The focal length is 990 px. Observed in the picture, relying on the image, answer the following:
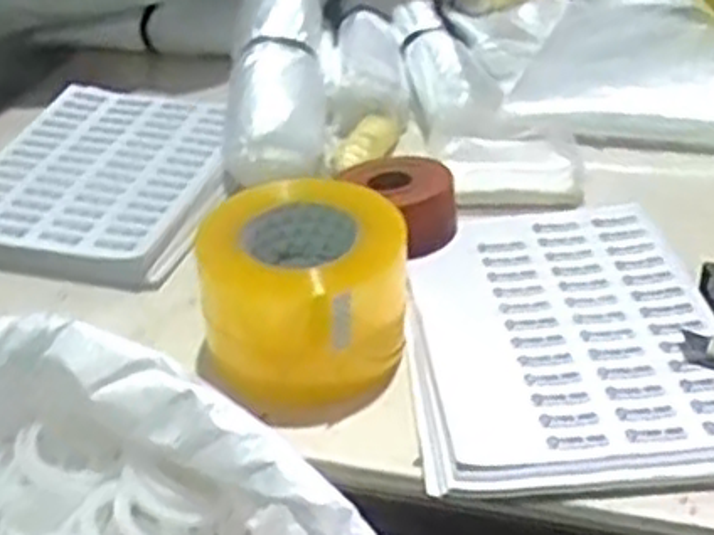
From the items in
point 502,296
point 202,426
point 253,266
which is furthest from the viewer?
point 502,296

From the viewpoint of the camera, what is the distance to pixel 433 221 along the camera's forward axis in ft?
2.540

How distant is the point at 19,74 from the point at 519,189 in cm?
64.4

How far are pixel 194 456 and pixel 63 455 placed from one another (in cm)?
11.5

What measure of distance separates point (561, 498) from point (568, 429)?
1.88 inches

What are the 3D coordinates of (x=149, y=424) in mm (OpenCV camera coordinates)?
(-121, 92, 573)

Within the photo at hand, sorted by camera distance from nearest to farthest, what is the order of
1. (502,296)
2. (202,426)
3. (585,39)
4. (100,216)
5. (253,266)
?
(202,426), (253,266), (502,296), (100,216), (585,39)

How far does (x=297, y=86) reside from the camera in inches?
36.62

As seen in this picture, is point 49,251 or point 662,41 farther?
point 662,41

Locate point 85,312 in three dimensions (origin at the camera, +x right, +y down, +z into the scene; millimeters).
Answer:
(-211, 35, 765)

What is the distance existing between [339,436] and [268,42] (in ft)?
1.491

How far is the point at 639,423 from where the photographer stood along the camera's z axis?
61.2 cm

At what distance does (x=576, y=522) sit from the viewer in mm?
580

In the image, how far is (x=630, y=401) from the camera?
62.6 centimetres

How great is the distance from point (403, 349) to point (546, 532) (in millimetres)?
164

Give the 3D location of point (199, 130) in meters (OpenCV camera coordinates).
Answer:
(-0.150, -0.131, 0.940)

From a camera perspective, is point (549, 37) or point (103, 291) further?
point (549, 37)

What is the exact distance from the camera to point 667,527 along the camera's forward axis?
1.868 feet

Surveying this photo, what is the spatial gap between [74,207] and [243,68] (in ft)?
0.706

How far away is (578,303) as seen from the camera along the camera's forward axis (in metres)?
0.719

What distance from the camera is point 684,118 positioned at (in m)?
0.926

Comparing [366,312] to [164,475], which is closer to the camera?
[164,475]

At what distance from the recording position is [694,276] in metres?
0.725
